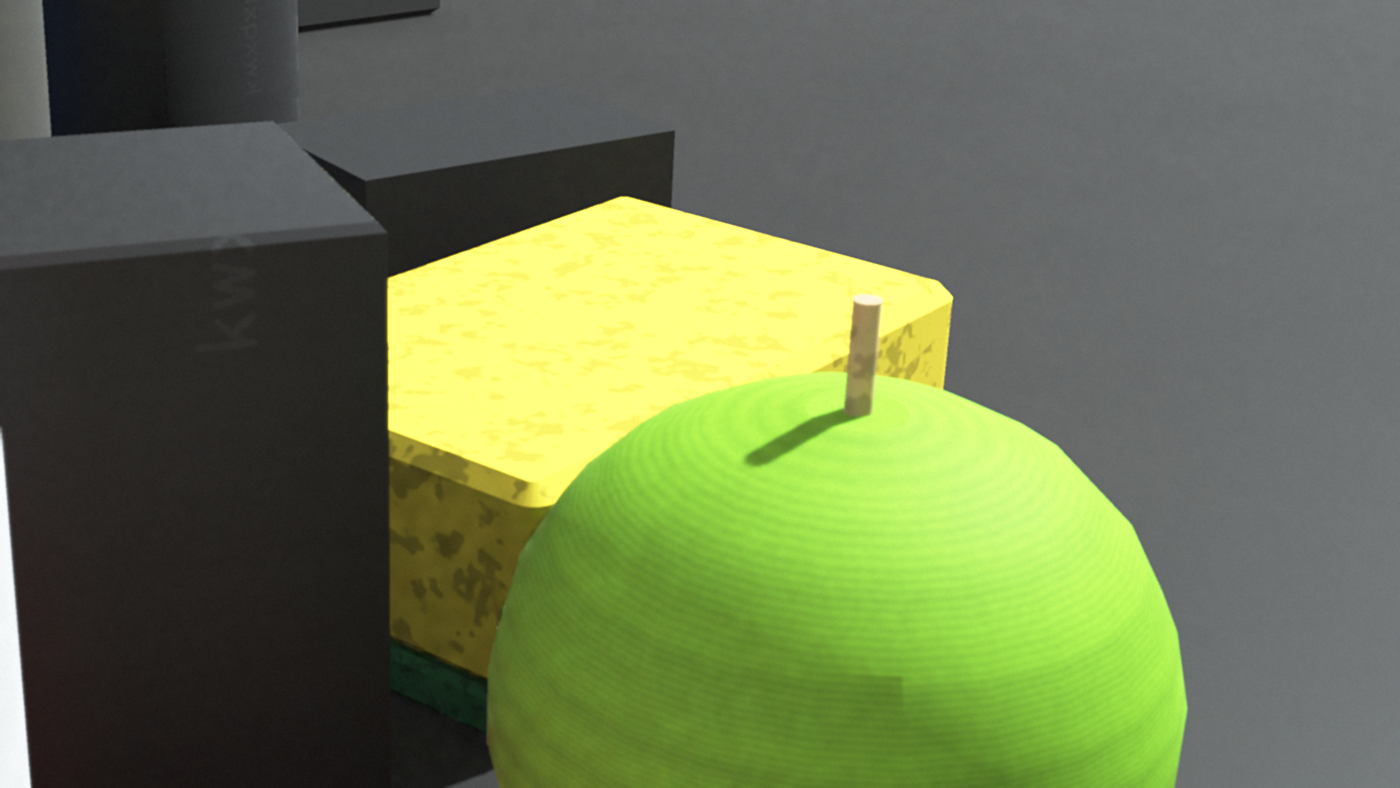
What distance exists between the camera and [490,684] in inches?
7.30

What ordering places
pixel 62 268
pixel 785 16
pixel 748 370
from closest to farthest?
pixel 62 268 < pixel 748 370 < pixel 785 16

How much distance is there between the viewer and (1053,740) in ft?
0.540

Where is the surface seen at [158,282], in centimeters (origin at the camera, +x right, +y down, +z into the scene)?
(-4.3, -0.9, 16.8)

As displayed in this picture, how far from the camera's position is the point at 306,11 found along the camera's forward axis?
537mm

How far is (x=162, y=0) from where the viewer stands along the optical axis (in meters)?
0.385

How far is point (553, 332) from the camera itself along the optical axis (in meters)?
0.263

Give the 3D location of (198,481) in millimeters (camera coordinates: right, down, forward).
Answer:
(-42, 7, 176)

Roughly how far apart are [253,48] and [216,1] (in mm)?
14

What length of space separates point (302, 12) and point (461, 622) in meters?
0.335

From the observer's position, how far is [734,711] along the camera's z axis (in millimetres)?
162

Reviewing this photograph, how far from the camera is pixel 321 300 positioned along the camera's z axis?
0.572 feet

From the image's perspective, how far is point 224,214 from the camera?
17.4 cm

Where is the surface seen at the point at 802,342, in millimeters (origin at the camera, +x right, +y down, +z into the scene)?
(13, -6, 265)

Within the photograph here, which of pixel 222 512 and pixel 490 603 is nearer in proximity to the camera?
pixel 222 512

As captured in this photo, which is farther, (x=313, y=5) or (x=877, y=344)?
(x=313, y=5)

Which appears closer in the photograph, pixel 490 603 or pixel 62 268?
pixel 62 268

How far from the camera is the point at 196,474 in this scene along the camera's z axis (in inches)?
6.90

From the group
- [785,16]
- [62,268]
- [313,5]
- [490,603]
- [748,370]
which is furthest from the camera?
[785,16]

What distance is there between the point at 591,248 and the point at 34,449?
13.4 centimetres

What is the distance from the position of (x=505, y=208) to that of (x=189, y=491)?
16.5cm
